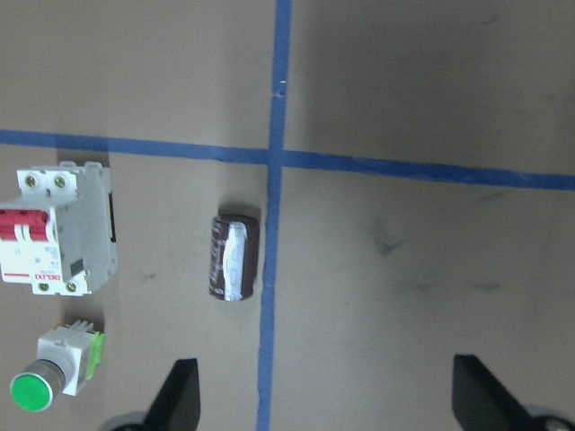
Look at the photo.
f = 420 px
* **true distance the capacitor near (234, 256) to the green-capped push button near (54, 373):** 140 millimeters
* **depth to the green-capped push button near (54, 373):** 268 millimeters
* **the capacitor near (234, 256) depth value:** 261 millimeters
